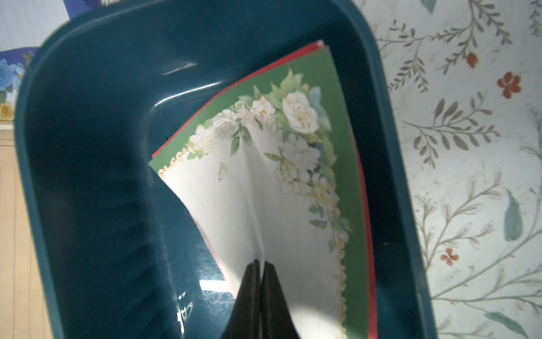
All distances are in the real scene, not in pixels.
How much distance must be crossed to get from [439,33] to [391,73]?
0.043 m

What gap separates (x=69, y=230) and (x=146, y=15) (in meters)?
0.104

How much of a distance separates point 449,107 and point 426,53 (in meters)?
0.041

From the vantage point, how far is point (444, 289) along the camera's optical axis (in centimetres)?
14.3

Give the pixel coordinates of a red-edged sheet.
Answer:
(365, 205)

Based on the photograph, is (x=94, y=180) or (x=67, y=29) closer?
(x=67, y=29)

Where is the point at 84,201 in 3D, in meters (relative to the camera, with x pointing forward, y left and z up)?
(0.104, 0.098, -0.018)

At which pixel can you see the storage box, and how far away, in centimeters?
(87, 176), 10.8 centimeters

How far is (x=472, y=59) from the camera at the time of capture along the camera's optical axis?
0.456 ft

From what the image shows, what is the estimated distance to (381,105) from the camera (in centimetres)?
7.8

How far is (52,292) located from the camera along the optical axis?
0.085 meters

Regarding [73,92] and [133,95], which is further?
[133,95]

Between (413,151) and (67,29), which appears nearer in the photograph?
(67,29)

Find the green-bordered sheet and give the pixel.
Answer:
(279, 191)

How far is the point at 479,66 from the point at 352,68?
131mm

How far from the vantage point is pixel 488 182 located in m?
0.140

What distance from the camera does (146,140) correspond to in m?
0.141

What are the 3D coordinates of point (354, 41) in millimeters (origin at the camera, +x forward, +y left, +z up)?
(81, -39, 50)

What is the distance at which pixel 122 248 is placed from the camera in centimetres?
12.0

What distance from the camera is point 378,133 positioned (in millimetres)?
82
